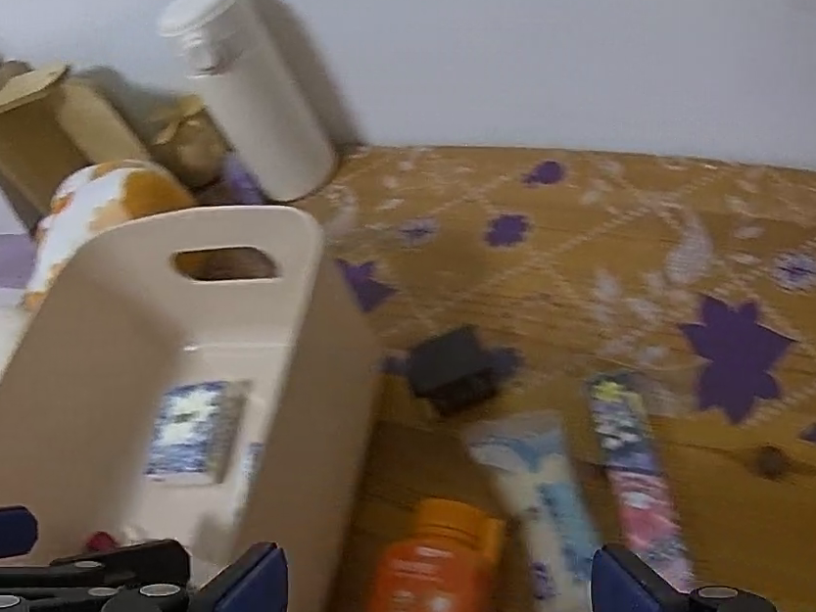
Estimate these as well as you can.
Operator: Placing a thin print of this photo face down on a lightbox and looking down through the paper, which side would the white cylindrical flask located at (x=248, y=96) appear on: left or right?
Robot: right
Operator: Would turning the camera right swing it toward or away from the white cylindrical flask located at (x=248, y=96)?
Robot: away from
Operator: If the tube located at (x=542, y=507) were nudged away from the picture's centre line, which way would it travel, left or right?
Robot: right
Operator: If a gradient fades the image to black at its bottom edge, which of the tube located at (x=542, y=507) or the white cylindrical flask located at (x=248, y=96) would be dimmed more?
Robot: the tube
